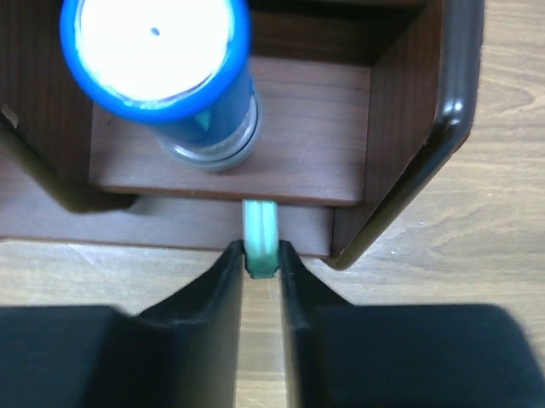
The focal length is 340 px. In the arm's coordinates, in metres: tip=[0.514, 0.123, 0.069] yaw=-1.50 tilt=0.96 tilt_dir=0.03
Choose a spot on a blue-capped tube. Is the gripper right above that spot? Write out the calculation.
Blue-capped tube: at (158, 51)
Going straight down, the gripper lands at: (261, 249)
Offset right in the picture: about -0.017 m
Offset up in the picture: about 0.034 m
Picture right, in the arm's axes = (cos(yaw), sin(yaw)) = (cos(-1.50), sin(-1.50)) = (0.071, -0.997)
Picture up, in the arm's axes = (-sin(yaw), cos(yaw)) = (0.997, 0.071)
Move = offset right * picture right + offset up * picture up = -0.017 * (0.071, -0.997) + 0.034 * (0.997, 0.071) = (0.033, 0.019) m
Target = tip + move = (0.514, 0.123) + (0.033, 0.019) = (0.547, 0.142) m
Distance to move = sqrt(0.033^2 + 0.019^2) = 0.038 m
Lined up (within 0.02 m)? 0.038 >= 0.02, so no
